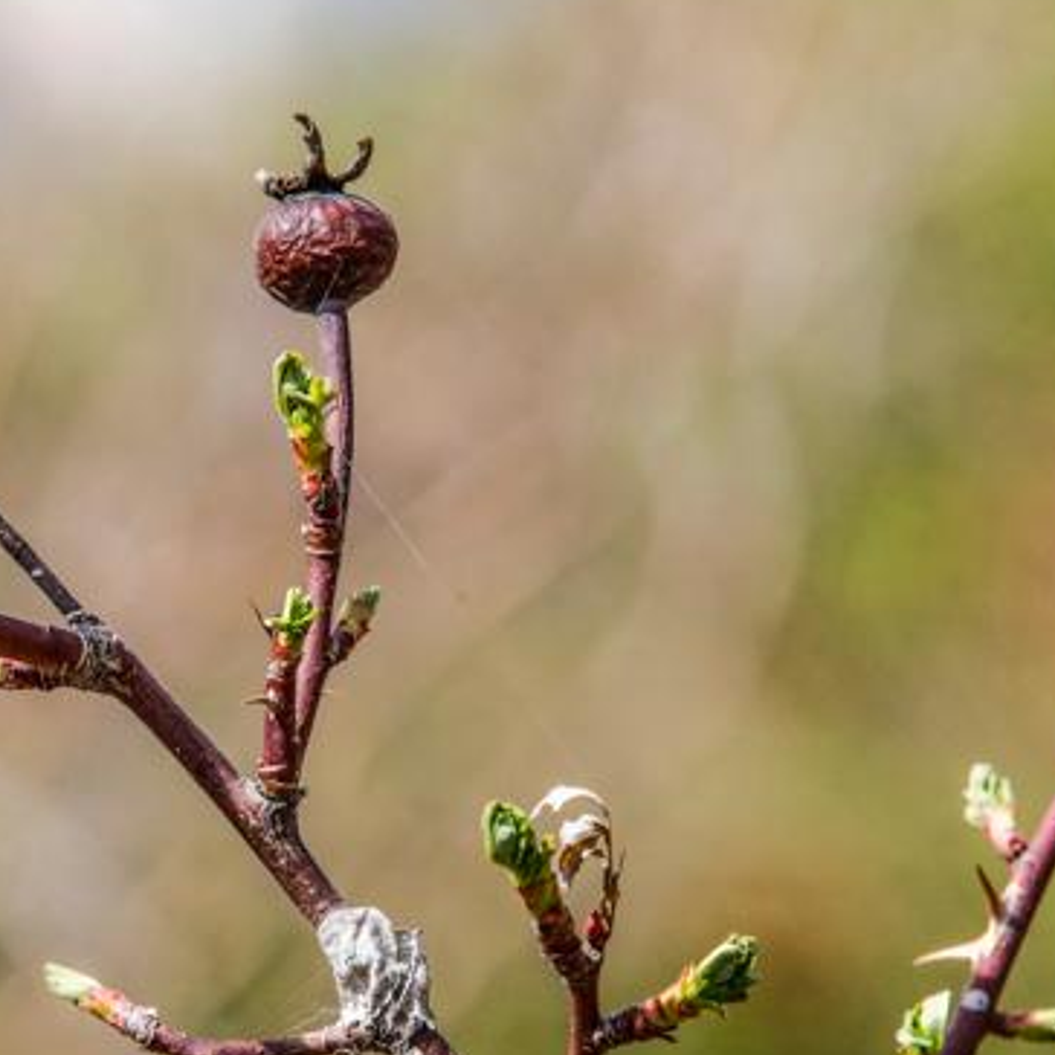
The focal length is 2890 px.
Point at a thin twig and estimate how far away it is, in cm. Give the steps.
Position in the image: (326, 526)
Edges: (297, 775), (349, 311)
Size in pixels = √((349 − 297)² + (775 − 311)²) = 467 px
Real size ≈ 3.7 cm
Distance = focal length × real size / size in pixels = 2890 × 3.7 / 467 = 22.9 cm
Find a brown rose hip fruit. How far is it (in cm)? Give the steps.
Position in the image: (323, 233)
Edges: (314, 123), (323, 308)
Size in pixels = √((323 − 314)² + (308 − 123)²) = 185 px
Real size ≈ 1.6 cm
Distance = focal length × real size / size in pixels = 2890 × 1.6 / 185 = 25.0 cm
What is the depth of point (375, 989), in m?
0.219
